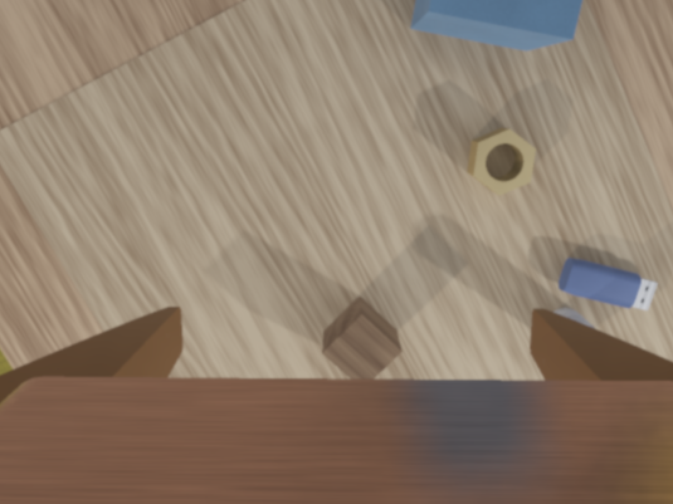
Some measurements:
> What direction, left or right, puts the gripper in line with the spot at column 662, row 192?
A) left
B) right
B) right
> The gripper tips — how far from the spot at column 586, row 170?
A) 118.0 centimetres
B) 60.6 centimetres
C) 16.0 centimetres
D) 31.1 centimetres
C) 16.0 centimetres
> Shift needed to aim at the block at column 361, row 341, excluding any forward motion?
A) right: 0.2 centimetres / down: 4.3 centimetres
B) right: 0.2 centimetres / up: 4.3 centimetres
A) right: 0.2 centimetres / down: 4.3 centimetres
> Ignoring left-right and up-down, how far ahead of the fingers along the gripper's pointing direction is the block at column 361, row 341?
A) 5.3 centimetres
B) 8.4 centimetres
B) 8.4 centimetres
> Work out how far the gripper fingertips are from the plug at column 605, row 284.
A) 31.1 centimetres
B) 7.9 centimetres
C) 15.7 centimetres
C) 15.7 centimetres
